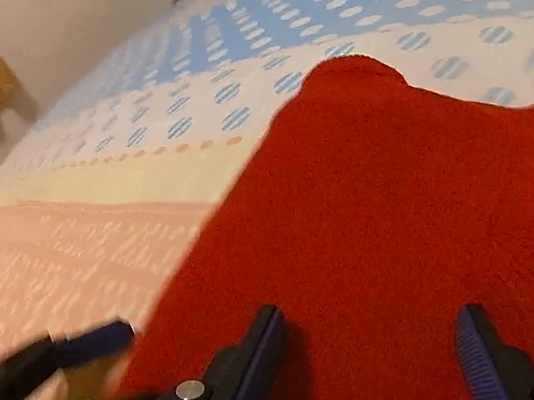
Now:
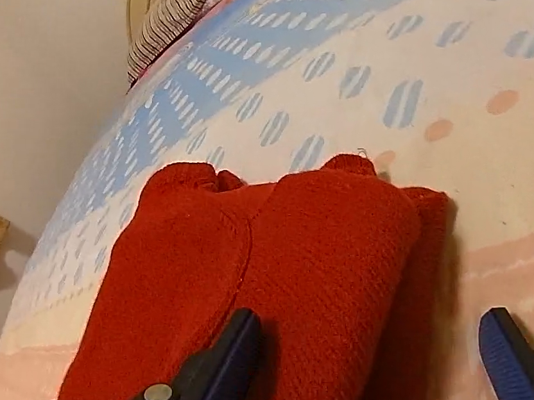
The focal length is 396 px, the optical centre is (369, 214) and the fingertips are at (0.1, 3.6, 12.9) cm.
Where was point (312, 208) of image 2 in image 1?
out of view
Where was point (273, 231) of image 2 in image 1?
out of view
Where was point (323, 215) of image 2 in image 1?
out of view
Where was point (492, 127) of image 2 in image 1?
out of view
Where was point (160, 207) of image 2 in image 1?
[356, 86]
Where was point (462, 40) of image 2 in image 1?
out of view
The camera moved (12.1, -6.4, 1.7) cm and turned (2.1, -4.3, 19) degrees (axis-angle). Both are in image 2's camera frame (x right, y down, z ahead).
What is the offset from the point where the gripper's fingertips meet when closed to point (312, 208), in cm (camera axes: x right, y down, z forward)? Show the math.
Same point in image 1: out of view, so can't triangulate
Depth by eye ≈ 14.4 cm
Right of the camera = (x - centre x) × depth / focal length = (312 - 369) × 14.4 / 396 = -2.1 cm
Down from the camera = (y - centre y) × depth / focal length = (208 - 214) × 14.4 / 396 = -0.2 cm
From the fingertips = (right, down, depth) - fingertips = (-2.1, -0.2, 14.4) - (0.1, 3.6, 12.9) = (-2.2, -3.8, 1.5) cm
Between the fingers? no
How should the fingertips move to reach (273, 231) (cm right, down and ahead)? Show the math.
Same point in image 1: out of view, so can't triangulate
Depth by eye ≈ 14.5 cm
Right of the camera = (x - centre x) × depth / focal length = (273 - 369) × 14.5 / 396 = -3.5 cm
Down from the camera = (y - centre y) × depth / focal length = (231 - 214) × 14.5 / 396 = 0.6 cm
From the fingertips = (right, down, depth) - fingertips = (-3.5, 0.6, 14.5) - (0.1, 3.6, 12.9) = (-3.6, -3.0, 1.6) cm
Between the fingers? no
